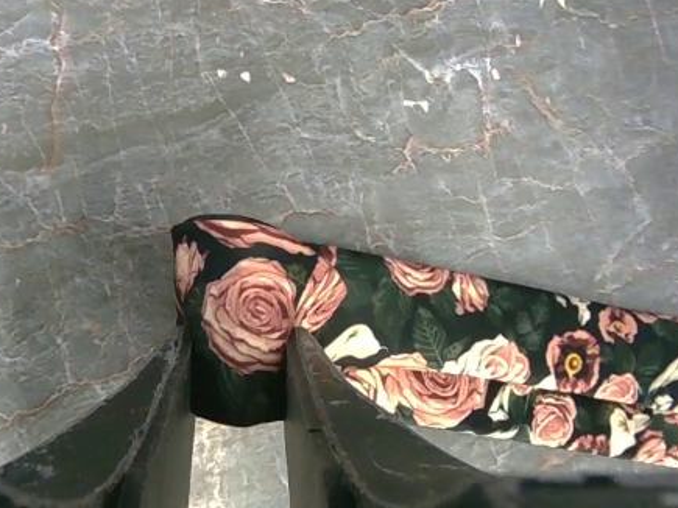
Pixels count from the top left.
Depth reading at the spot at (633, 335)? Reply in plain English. From where the picture was taken, the spot at (633, 335) is about 243 mm away.
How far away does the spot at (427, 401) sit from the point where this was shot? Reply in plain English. The camera's distance to the spot at (427, 401) comes out to 207 mm.
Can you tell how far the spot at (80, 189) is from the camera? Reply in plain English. The camera sees the spot at (80, 189) at a depth of 169 mm.
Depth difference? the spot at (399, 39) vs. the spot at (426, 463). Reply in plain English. Seen from the camera, the spot at (399, 39) lies further off than the spot at (426, 463) by about 139 mm.
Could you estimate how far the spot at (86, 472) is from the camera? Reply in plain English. Relative to the camera, the spot at (86, 472) sits at a depth of 71 mm.
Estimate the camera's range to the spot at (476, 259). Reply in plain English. The spot at (476, 259) appears at a camera distance of 228 mm.
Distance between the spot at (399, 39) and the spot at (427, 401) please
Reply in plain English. Measured in 3D, the distance from the spot at (399, 39) to the spot at (427, 401) is 113 mm.
